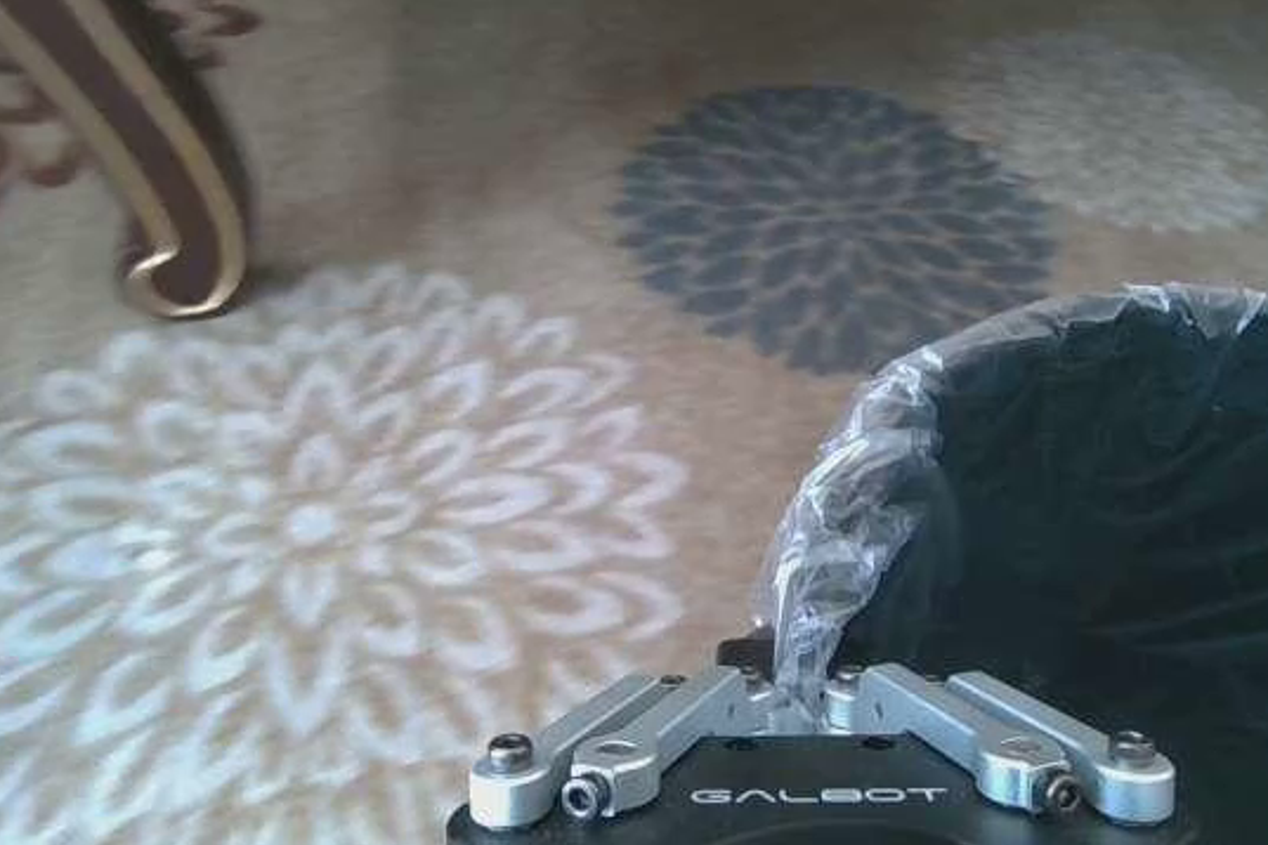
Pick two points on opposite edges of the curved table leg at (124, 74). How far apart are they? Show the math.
Real size ≈ 7.3 cm
Endpoints: (58, 112), (175, 47)
Size in the image = sqrt((175 - 58)^2 + (112 - 47)^2) = 134 px
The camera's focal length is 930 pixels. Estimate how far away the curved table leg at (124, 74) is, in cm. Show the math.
Depth = focal length * real size / size in the image = 930 * 7.3 / 134 = 50.7 cm
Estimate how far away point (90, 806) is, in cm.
45.7
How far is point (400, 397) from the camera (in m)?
0.629
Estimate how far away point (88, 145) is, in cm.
54.4
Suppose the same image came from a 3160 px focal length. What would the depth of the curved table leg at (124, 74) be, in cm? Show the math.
Depth = focal length * real size / size in the image = 3160 * 7.3 / 134 = 172.1 cm
